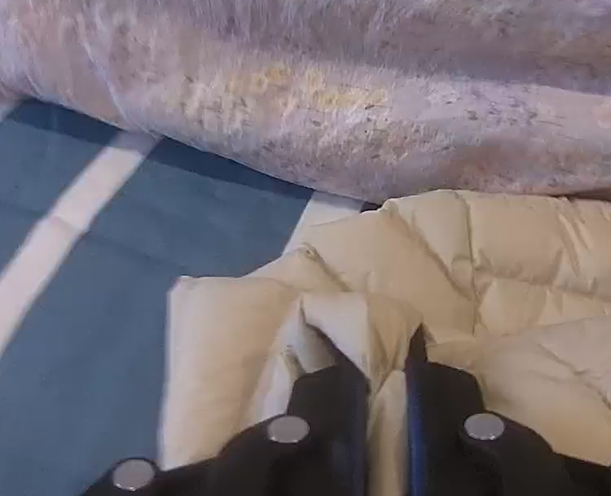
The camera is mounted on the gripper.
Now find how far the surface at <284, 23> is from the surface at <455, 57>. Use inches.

~3.4 inches.

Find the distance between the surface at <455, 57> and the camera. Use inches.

~8.7 inches.

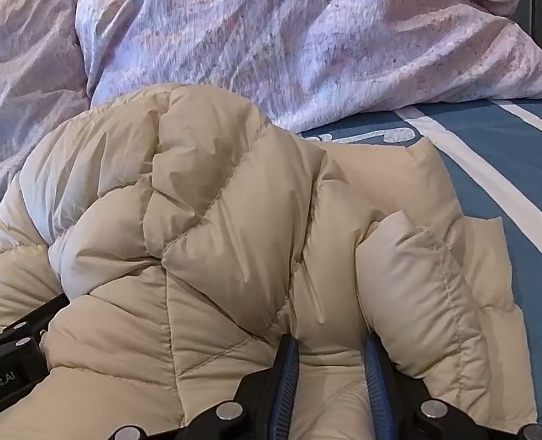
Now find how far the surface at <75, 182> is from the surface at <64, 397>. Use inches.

~3.5 inches.

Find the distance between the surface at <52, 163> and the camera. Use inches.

~5.8 inches.

